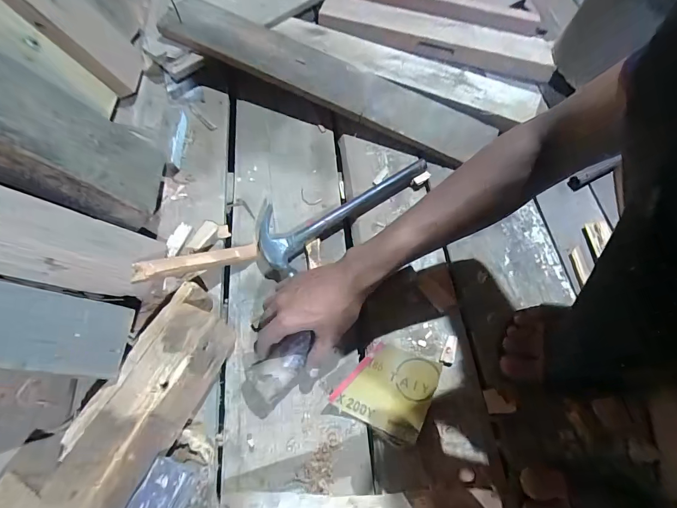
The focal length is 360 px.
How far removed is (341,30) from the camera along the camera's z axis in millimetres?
721

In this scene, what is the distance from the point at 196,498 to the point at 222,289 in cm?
26.0

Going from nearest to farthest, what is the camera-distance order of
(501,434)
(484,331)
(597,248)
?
(501,434) → (484,331) → (597,248)

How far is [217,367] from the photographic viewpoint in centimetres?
44.6

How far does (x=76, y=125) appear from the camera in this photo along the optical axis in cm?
46.3

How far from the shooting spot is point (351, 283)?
1.286ft

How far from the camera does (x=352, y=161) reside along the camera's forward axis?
0.64 metres

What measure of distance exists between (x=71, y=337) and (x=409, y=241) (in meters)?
0.37

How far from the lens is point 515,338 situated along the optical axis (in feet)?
1.57

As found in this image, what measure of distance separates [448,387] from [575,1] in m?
1.01

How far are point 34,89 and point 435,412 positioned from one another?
65.5 cm

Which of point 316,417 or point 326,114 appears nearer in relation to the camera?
point 316,417

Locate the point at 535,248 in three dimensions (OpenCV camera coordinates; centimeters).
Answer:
(31.4, -0.9, 56.8)

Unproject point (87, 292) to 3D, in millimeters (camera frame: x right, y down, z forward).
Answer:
(-292, 45, 414)

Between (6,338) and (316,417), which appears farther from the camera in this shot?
(316,417)

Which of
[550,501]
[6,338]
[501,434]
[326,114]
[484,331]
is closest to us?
[6,338]

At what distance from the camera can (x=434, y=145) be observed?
639 millimetres

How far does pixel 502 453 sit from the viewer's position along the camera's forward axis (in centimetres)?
43.0

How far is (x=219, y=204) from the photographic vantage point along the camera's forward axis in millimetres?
587

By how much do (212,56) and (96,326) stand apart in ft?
1.66

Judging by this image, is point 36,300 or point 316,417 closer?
point 36,300

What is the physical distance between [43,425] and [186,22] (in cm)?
70.1

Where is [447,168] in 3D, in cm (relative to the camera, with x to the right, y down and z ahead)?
(19.2, -15.2, 62.9)
